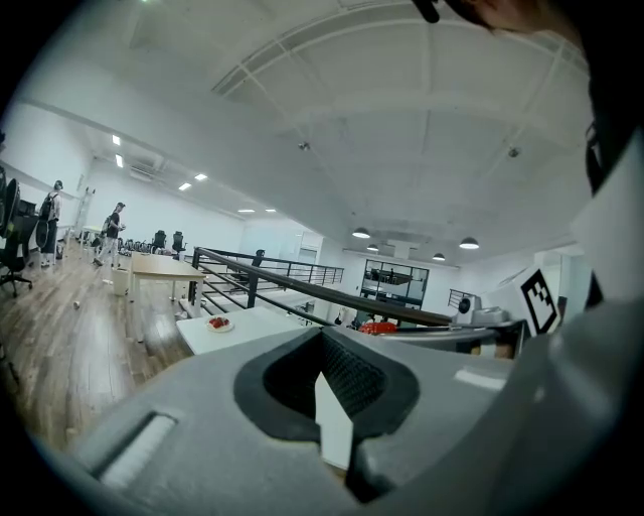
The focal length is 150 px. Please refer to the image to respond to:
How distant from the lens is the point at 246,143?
2.275m

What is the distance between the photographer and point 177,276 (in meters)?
1.258

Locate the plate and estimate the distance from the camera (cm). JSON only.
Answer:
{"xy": [220, 330], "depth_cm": 63.5}

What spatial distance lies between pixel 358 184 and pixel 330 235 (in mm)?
2451

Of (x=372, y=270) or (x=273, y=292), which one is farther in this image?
(x=372, y=270)

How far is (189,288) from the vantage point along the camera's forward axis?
80.20 inches

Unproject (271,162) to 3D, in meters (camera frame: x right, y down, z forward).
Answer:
(-1.000, -1.962, 2.886)

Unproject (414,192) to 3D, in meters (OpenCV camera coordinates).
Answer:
(2.856, -1.834, 3.905)

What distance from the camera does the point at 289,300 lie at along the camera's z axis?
13.923 ft

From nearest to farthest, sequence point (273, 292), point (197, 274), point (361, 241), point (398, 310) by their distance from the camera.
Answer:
point (398, 310) → point (197, 274) → point (273, 292) → point (361, 241)

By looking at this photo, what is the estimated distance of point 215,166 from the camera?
201.2cm

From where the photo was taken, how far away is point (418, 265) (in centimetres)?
696.1

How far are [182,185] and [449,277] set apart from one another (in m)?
12.499

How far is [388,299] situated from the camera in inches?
287.85

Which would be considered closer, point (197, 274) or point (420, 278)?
point (197, 274)

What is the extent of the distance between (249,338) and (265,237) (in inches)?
267.20

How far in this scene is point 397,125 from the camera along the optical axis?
211.4 cm

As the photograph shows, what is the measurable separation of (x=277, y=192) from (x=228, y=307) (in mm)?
2645
